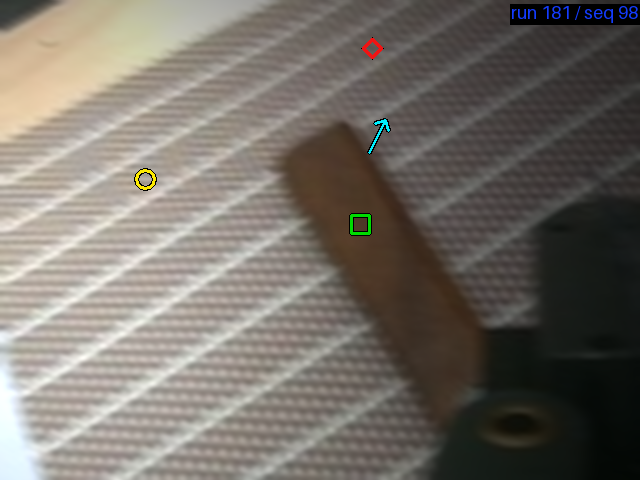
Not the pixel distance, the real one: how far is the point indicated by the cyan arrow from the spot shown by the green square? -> approx. 1.1 inches
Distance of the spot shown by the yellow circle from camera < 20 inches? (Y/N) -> Y
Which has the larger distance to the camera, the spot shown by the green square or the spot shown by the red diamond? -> the spot shown by the red diamond
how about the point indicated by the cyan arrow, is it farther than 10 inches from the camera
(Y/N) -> N
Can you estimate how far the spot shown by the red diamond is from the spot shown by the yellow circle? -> approx. 2.1 inches
